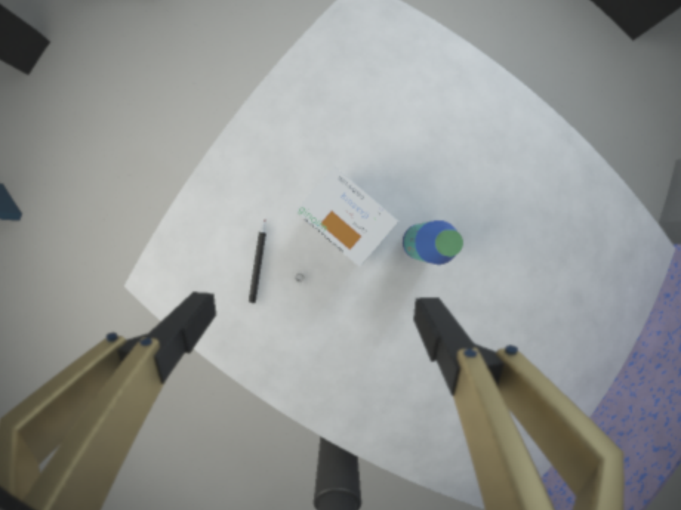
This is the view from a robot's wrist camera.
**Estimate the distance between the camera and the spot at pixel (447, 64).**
49.8 cm

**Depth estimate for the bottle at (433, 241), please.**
38.3 cm

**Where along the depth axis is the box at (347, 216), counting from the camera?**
41.3 cm

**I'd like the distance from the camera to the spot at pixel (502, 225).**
51.2 cm

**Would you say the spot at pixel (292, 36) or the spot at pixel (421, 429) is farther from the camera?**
the spot at pixel (292, 36)

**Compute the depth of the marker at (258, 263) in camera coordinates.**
50.3 cm

